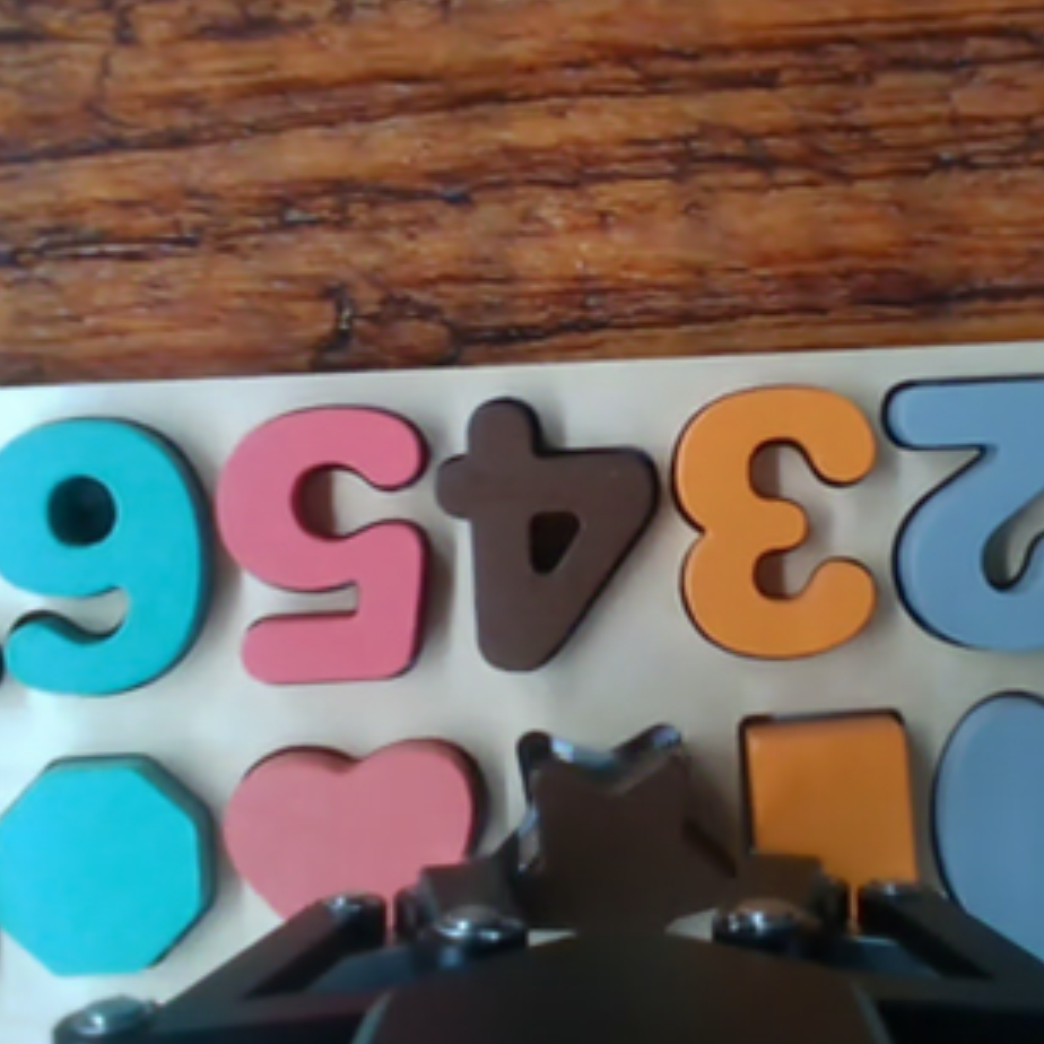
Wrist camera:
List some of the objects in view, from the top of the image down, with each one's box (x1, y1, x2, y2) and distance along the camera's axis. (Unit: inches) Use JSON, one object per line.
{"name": "orange number three", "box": [675, 386, 878, 658], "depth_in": 9.8}
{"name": "orange square block", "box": [742, 712, 919, 891], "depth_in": 9.8}
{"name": "pink heart block", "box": [224, 739, 481, 915], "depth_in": 9.7}

